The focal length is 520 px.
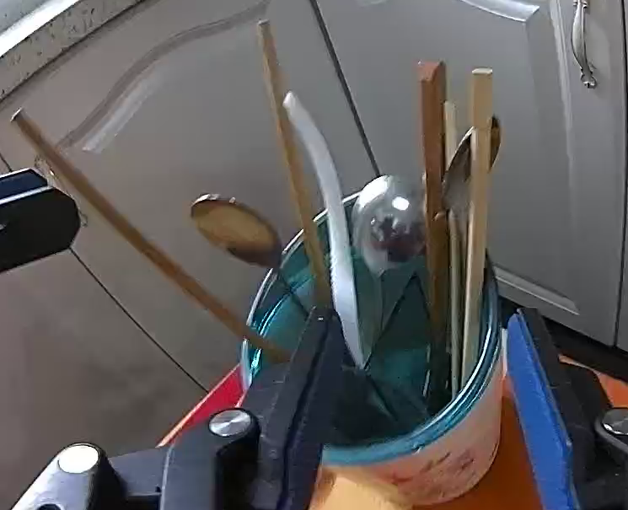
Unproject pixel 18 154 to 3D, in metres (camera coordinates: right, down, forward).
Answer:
(-0.350, -0.102, 0.527)

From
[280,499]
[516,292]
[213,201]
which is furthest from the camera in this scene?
[516,292]

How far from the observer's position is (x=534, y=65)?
1.548 ft

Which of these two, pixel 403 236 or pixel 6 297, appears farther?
pixel 6 297

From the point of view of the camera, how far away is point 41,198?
13.5 cm

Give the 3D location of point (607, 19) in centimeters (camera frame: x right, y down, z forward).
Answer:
(25.1, -20.4, 36.6)

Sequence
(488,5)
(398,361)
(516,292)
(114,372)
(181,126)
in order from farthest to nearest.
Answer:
(516,292)
(114,372)
(181,126)
(488,5)
(398,361)

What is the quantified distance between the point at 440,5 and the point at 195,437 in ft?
1.794

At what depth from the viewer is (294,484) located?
0.260 feet

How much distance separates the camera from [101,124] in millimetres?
580

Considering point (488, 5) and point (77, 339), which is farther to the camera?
point (77, 339)

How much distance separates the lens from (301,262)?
0.265m

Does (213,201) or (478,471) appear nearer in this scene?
(213,201)

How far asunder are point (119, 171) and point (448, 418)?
549mm

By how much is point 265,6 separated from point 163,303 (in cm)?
43.7

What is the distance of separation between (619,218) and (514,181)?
15.2cm

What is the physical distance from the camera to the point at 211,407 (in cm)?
38.5

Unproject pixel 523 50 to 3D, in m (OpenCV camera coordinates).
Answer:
(0.209, -0.208, 0.469)

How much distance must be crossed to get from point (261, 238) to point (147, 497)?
6.64 inches

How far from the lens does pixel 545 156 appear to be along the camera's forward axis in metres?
0.555

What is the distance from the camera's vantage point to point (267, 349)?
0.246m

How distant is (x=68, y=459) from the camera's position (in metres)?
0.078

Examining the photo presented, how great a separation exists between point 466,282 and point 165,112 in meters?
0.522
